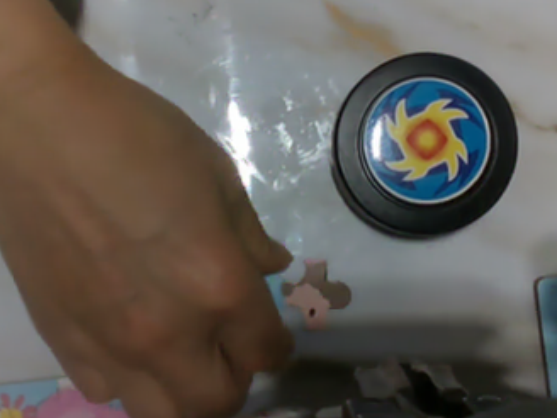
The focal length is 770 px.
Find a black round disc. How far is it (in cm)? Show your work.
Pixel: (425, 133)
Opposite edges: (333, 145), (517, 145)
Span in the image = 517 - 333 = 184 px
Actual span ≈ 7.2 cm
Depth = focal length × actual span / span in the image = 770 × 7.2 / 184 = 30.1 cm
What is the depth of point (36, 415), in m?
0.328
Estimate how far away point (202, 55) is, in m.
0.334
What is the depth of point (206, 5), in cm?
33.4
